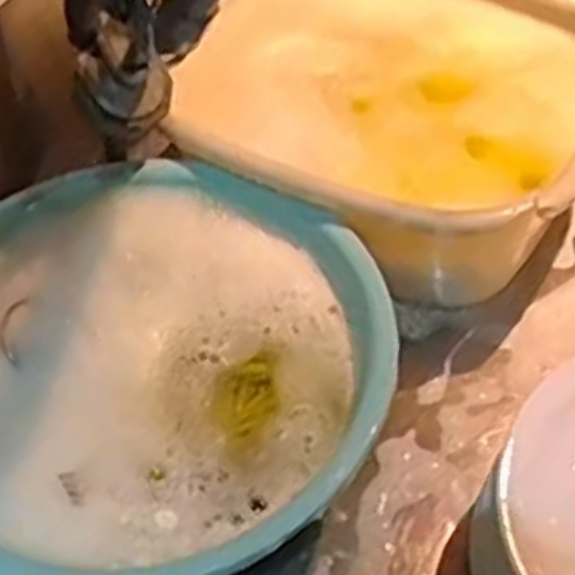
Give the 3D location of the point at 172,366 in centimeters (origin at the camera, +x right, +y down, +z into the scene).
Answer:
(-7.4, 5.0, 64.1)

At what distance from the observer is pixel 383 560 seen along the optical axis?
2.081 feet

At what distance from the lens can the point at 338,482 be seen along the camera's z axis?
56.0cm

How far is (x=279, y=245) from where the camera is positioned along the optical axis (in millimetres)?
692

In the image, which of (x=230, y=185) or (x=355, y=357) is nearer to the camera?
(x=355, y=357)

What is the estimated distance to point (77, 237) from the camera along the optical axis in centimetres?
69.4

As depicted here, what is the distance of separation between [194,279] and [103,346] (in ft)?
0.268

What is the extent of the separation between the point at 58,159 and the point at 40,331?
0.651 feet

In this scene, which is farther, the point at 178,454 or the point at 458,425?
the point at 458,425

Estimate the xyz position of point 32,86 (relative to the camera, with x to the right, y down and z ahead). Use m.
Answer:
(-0.193, -0.151, 0.774)

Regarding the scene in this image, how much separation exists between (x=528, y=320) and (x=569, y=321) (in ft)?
0.109

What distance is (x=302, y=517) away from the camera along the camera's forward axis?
0.545 meters

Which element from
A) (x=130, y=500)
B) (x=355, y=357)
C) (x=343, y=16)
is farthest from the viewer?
(x=343, y=16)

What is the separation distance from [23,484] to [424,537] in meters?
0.258

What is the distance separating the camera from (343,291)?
66.2cm

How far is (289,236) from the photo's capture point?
69.1cm

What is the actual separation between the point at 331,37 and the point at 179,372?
0.330 metres

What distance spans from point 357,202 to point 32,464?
0.265 meters

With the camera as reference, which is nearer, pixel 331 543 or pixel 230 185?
pixel 331 543

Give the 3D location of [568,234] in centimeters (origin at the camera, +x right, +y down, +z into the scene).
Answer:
(22.8, -4.2, 83.4)

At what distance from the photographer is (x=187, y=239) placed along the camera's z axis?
0.701 m

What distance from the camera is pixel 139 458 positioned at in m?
0.591

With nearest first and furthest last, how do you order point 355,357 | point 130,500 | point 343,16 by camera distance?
point 130,500 < point 355,357 < point 343,16
